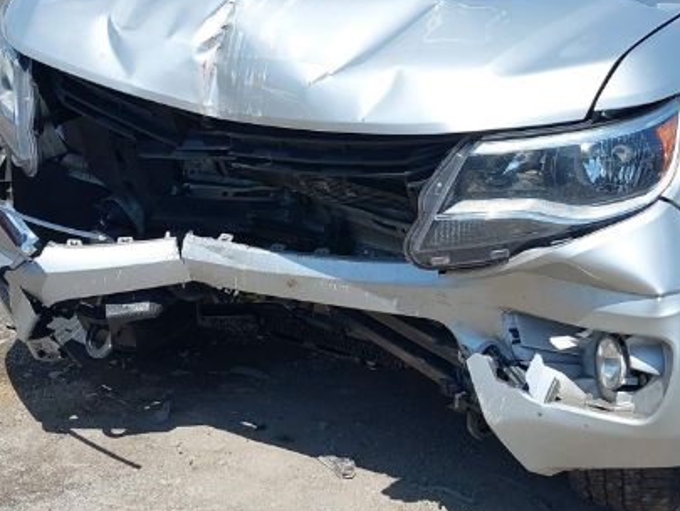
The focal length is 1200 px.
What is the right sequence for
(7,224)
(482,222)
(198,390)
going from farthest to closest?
(198,390) → (7,224) → (482,222)

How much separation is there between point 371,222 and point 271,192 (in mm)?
286

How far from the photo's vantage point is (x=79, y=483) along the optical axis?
10.9 feet

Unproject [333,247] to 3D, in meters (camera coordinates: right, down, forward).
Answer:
(-0.02, -0.02, 3.04)

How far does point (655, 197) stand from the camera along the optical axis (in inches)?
102

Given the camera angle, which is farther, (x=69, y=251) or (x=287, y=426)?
(x=287, y=426)

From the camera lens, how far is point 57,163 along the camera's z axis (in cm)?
341

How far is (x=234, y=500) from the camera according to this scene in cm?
327

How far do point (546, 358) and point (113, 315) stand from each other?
1146 mm

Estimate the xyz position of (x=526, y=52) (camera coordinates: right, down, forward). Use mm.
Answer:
(426, -461, 2698)

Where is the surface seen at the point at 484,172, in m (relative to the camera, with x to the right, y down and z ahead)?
(0.32, -0.18, 2.63)

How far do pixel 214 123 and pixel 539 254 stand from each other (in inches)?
34.7

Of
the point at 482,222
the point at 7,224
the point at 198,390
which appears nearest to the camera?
the point at 482,222

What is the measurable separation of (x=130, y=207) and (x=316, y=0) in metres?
0.78

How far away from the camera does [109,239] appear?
10.5 ft

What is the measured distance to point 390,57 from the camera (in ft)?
9.00

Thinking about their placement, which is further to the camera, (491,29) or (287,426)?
(287,426)

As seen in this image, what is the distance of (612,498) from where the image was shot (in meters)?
3.16

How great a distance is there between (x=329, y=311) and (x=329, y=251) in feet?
0.59

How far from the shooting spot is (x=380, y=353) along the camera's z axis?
10.9ft

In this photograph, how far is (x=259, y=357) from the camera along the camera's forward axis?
414cm

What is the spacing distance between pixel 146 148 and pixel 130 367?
109 cm

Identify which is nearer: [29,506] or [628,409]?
[628,409]
